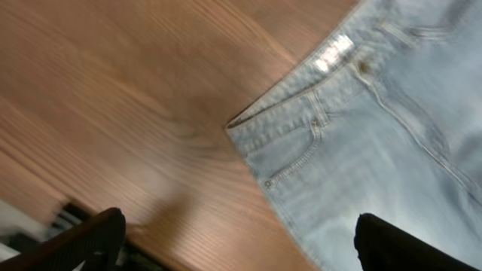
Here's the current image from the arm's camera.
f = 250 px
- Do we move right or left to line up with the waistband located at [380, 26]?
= right
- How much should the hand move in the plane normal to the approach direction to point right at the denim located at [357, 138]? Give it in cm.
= 16.1 to the right and 8.1 down
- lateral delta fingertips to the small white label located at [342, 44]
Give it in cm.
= 13.0 to the right
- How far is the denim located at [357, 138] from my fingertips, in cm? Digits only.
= 29.5
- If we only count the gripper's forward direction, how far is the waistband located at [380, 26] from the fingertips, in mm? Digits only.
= 272
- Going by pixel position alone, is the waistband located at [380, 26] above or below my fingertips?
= above
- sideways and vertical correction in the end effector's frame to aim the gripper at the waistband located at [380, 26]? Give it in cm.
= 17.9 to the right and 6.2 up
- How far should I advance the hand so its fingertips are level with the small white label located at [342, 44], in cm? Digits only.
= 26.6
